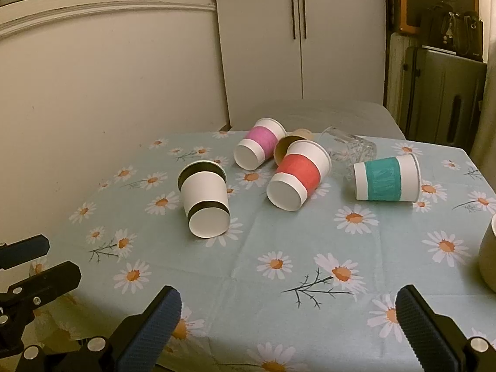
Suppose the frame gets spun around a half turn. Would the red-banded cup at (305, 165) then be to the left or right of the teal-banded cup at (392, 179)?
right
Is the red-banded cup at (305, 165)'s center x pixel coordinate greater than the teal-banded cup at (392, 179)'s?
no
